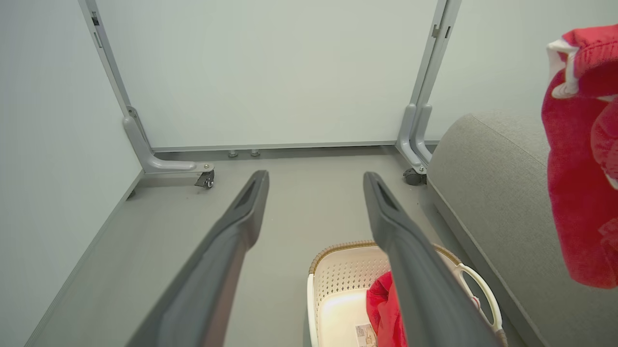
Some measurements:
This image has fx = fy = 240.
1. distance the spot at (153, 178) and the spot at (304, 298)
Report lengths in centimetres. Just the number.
66.3
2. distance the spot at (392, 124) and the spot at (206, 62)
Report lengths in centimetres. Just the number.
69.0
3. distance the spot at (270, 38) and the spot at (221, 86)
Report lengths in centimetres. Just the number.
21.5
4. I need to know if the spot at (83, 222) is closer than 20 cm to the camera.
No.
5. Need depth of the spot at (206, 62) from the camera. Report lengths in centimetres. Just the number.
70.2
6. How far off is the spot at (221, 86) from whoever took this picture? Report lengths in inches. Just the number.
29.5
